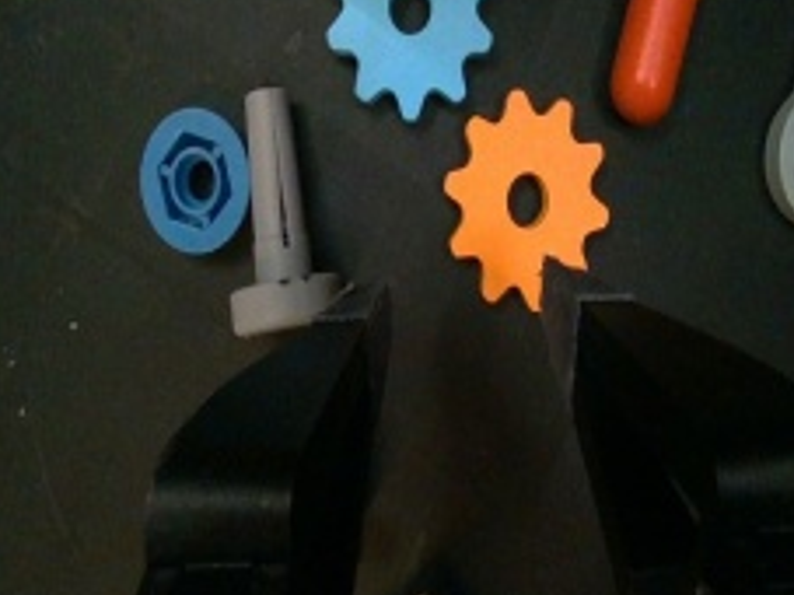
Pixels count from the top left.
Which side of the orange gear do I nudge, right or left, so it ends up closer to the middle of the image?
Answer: right
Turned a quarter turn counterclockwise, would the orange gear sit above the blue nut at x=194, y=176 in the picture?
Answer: yes
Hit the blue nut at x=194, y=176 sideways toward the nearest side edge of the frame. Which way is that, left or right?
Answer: left
